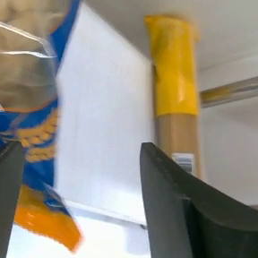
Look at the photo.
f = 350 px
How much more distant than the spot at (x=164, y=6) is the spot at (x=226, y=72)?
110 mm.

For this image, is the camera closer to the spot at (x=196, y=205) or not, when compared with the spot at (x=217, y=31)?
Yes.

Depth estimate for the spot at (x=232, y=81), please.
522 mm.

